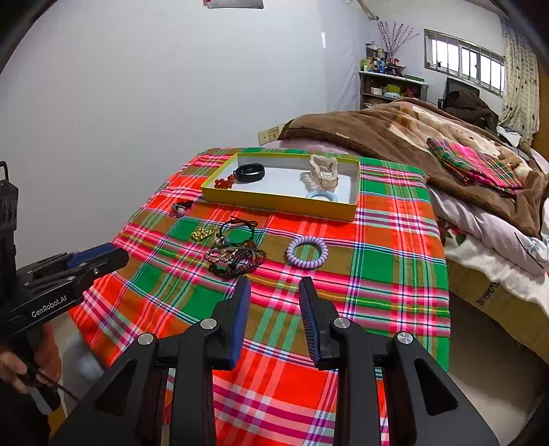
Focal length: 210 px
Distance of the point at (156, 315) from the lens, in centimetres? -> 22.5cm
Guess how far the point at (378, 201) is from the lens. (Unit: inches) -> 13.1in
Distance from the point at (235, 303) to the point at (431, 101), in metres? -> 2.394m
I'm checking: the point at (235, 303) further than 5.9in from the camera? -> no
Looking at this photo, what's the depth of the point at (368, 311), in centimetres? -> 20.5cm
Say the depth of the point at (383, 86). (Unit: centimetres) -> 168.7cm
